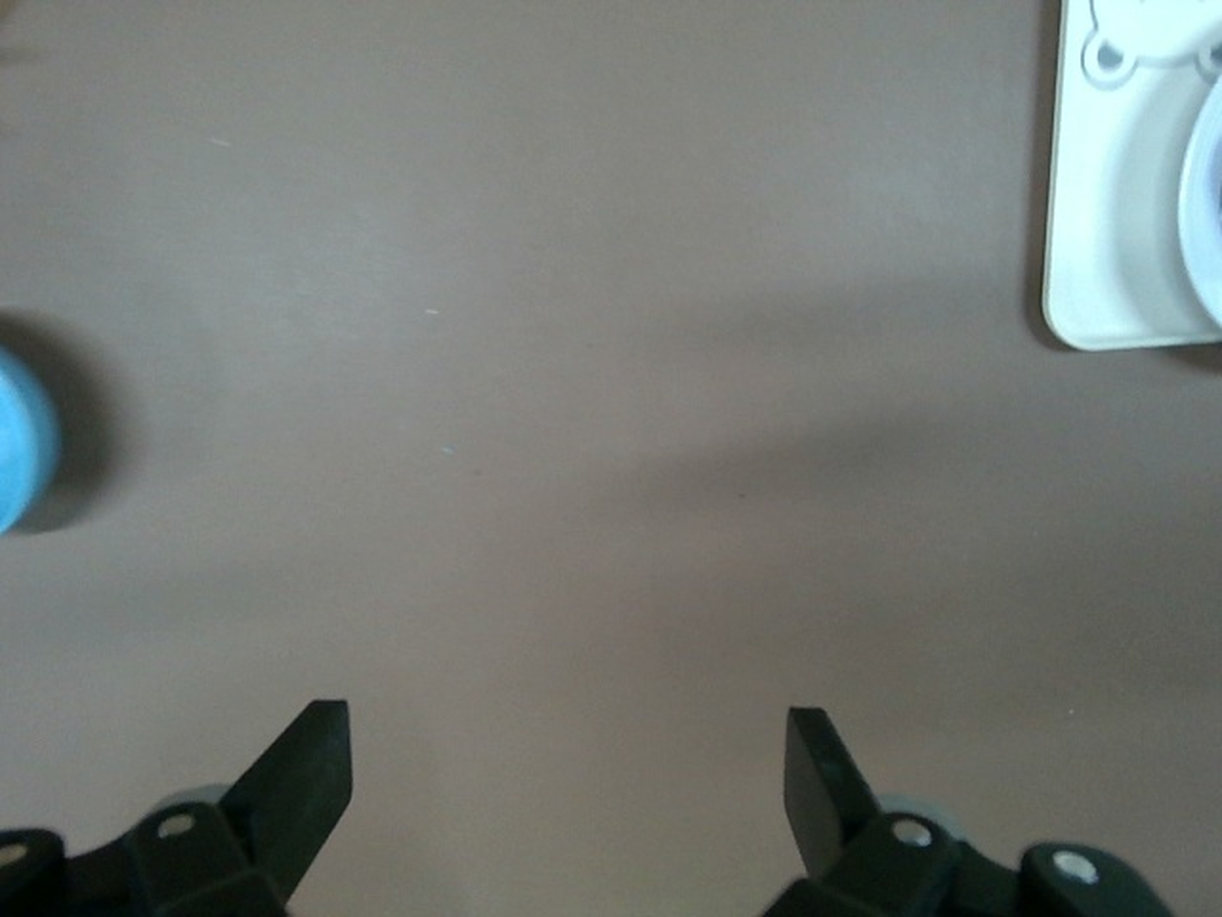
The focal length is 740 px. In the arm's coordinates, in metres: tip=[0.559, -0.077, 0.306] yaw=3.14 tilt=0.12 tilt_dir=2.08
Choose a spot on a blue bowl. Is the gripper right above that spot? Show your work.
Blue bowl: pixel (27, 415)
Spot straight below the gripper: (572, 471)
Error right in the image ≈ -0.297 m
Error up in the image ≈ 0.050 m
Image right, in the arm's axes = (cos(yaw), sin(yaw)) = (cos(3.14), sin(3.14)) = (-1.000, 0.002)
Image up, in the arm's axes = (-sin(yaw), cos(yaw)) = (-0.002, -1.000)
Move = error right * image right + error up * image up = -0.297 * (-1.000, 0.002) + 0.050 * (-0.002, -1.000) = (0.297, -0.051) m
New position = tip + move = (0.559, -0.077) + (0.297, -0.051) = (0.856, -0.128) m
Length of the move = sqrt(0.297^2 + (-0.051)^2) = 0.301 m
Lined up (within 0.02 m)? 0.301 >= 0.02, so no
